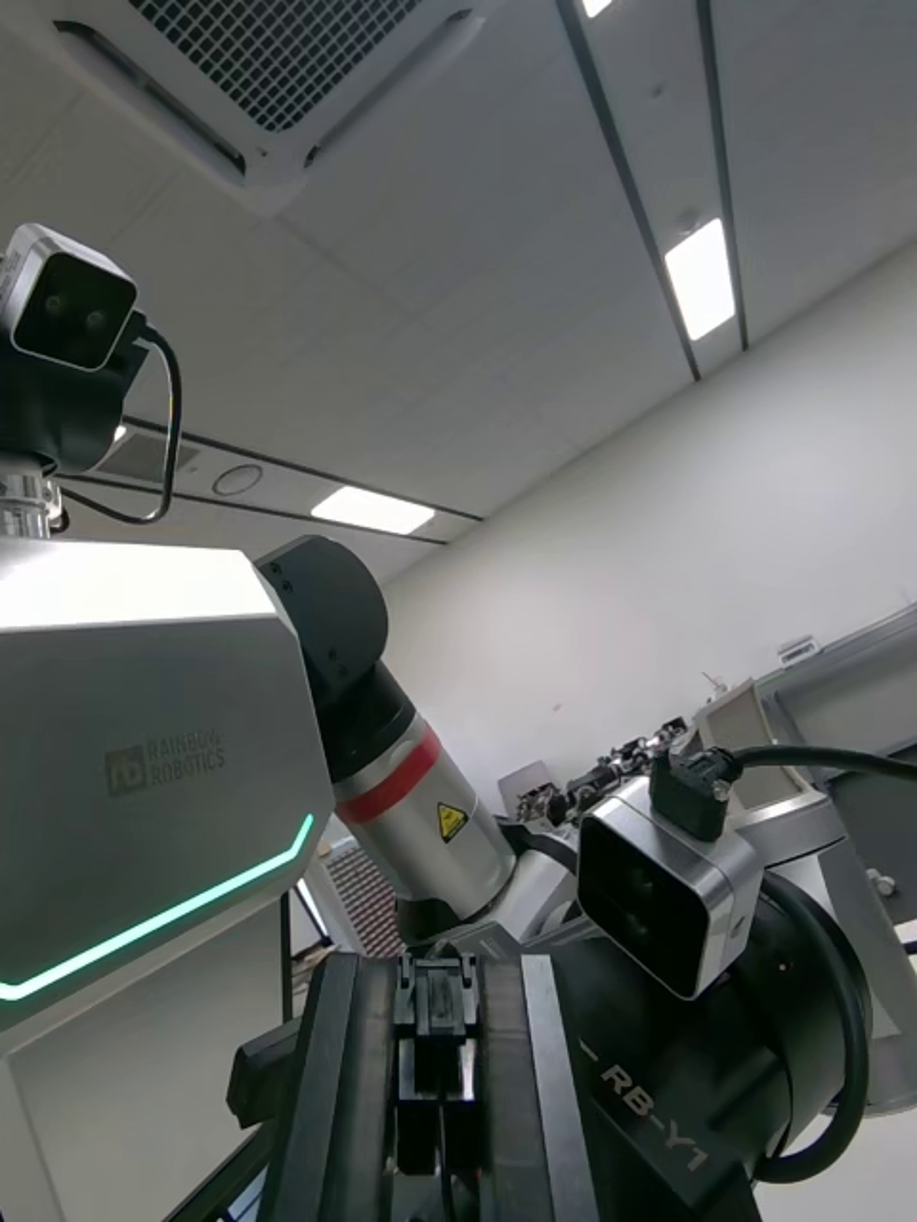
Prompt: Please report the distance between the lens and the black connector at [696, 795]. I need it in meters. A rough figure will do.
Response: 0.18 m

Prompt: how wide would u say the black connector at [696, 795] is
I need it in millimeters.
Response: 20 mm

